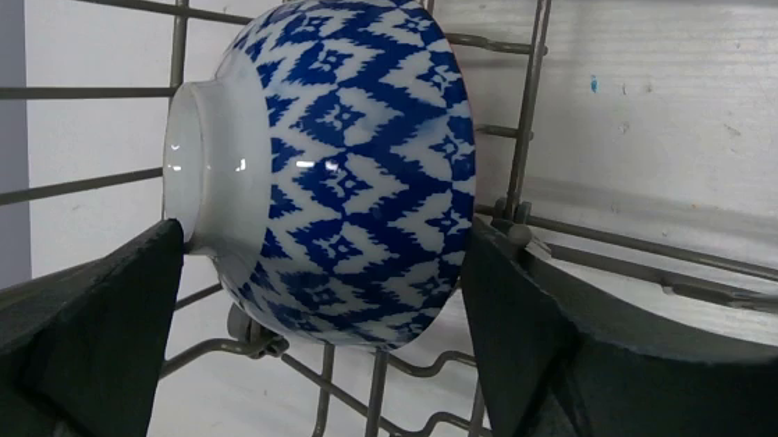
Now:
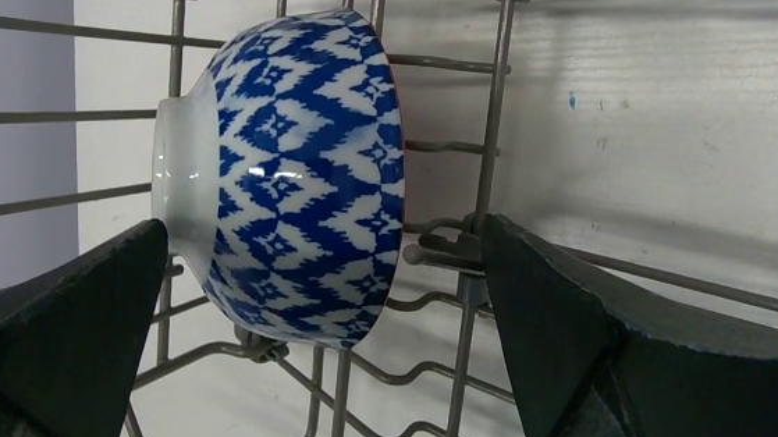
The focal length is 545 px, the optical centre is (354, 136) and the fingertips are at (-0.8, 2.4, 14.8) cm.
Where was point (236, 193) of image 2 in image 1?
[293, 191]
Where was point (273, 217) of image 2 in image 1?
[338, 218]
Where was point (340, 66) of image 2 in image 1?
[403, 52]
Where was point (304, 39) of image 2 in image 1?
[358, 21]
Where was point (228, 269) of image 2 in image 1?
[278, 273]
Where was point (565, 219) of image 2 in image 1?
[585, 202]
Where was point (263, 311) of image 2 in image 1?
[313, 317]
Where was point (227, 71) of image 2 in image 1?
[271, 54]
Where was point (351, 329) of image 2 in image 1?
[403, 332]
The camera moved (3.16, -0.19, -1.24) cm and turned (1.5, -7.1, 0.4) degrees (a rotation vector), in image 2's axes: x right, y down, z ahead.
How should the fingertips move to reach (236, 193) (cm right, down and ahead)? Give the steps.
In image 1: (293, 191)
Lens distortion: small
Corrected for the turn = (293, 191) rotated by (-1.5, 7.1, -0.4) degrees = (361, 205)
Parallax in x = 361 − 236 = 125 px
Pixels from centre = 361 − 354 = 7 px
Depth = (focal length × move right − pixels from centre × move ahead) / parallax = (545 × 3.16 − 7 × (-1.24)) / 125 = (1722.2 − (-8.68)) / 125 = 1730.88 / 125 = 13.8 cm
Right of the camera = (x − centre x) × depth / focal length = (236 − 354) × 13.8 / 545 = -3.0 cm
Down from the camera = (y − centre y) × depth / focal length = (193 − 136) × 13.8 / 545 = 1.4 cm
From the fingertips = (right, down, depth) − fingertips = (-3.0, 1.4, 13.8) − (-0.8, 2.4, 14.8) = (-2.2, -1.0, -1.0) cm
Between the fingers? maybe
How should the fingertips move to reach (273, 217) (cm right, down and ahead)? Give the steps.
In image 1: (338, 218)
Lens distortion: small
Corrected for the turn = (338, 218) rotated by (-1.5, 7.1, -0.4) degrees = (406, 233)
Parallax in x = 406 − 273 = 133 px
Pixels from centre = 406 − 354 = 52 px
Depth = (focal length × move right − pixels from centre × move ahead) / parallax = (545 × 3.16 − 52 × (-1.24)) / 133 = (1722.2 − (-64.48)) / 133 = 1786.68 / 133 = 13.4 cm
Right of the camera = (x − centre x) × depth / focal length = (273 − 354) × 13.4 / 545 = -2.0 cm
Down from the camera = (y − centre y) × depth / focal length = (217 − 136) × 13.4 / 545 = 2.0 cm
From the fingertips = (right, down, depth) − fingertips = (-2.0, 2.0, 13.4) − (-0.8, 2.4, 14.8) = (-1.2, -0.4, -1.4) cm
Between the fingers? maybe
